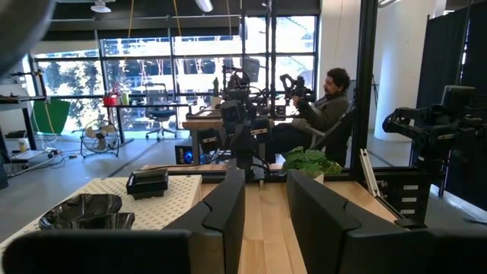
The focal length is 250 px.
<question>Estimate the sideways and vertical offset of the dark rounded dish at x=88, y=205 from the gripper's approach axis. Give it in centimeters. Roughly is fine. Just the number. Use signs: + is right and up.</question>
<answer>-23, -15</answer>
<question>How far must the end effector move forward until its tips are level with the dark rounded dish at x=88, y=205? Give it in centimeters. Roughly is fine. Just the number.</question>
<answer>19</answer>
